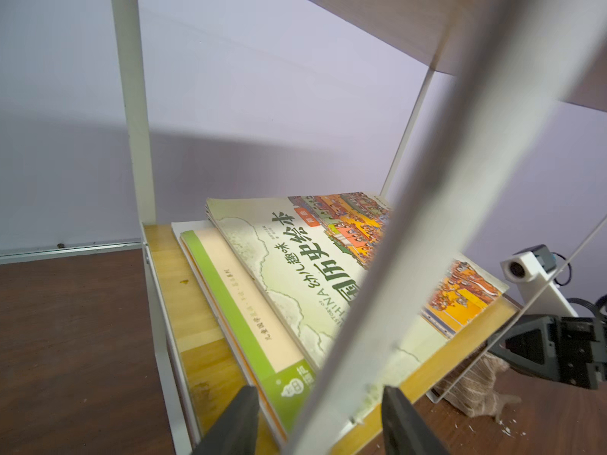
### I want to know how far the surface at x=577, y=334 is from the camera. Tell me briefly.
25.3 centimeters.

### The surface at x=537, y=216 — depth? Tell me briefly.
63.3 centimeters.

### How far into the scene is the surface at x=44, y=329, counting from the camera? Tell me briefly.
That's 28.6 centimeters.

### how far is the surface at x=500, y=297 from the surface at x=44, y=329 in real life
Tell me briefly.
I'd say 48.8 centimeters.

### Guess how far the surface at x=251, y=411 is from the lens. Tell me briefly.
Approximately 8.1 centimeters.

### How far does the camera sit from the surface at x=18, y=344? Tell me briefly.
Depth: 27.0 centimeters.

